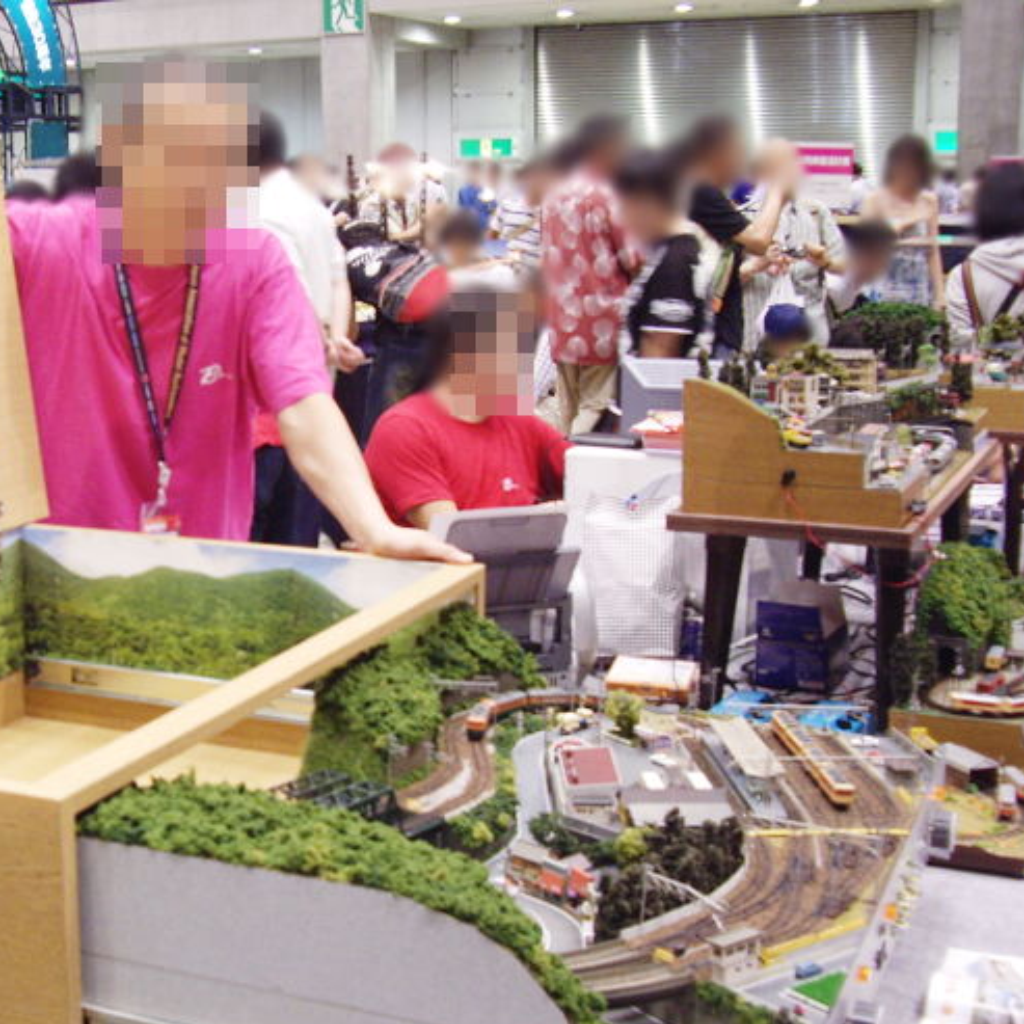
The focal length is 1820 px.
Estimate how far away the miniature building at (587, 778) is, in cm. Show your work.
Opposite edges: (556, 774), (619, 774)
Physical size: about 6.6 cm
Size in the image = 619 - 556 = 63 px
Depth = focal length * physical size / size in the image = 1820 * 6.6 / 63 = 190.7 cm
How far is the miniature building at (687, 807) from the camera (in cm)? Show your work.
Opposite edges: (620, 805), (731, 805)
Physical size: about 10.9 cm
Size in the image = 731 - 620 = 111 px
Depth = focal length * physical size / size in the image = 1820 * 10.9 / 111 = 178.7 cm
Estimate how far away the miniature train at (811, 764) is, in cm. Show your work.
Opposite edges: (771, 718), (852, 804)
Physical size: about 12.8 cm
Size in the image = sqrt((852 - 771)^2 + (804 - 718)^2) = 118 px
Depth = focal length * physical size / size in the image = 1820 * 12.8 / 118 = 197.4 cm
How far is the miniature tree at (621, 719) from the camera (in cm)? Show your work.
Opposite edges: (624, 693), (624, 739)
Physical size: about 4.4 cm
Size in the image = 739 - 693 = 46 px
Depth = focal length * physical size / size in the image = 1820 * 4.4 / 46 = 174.1 cm
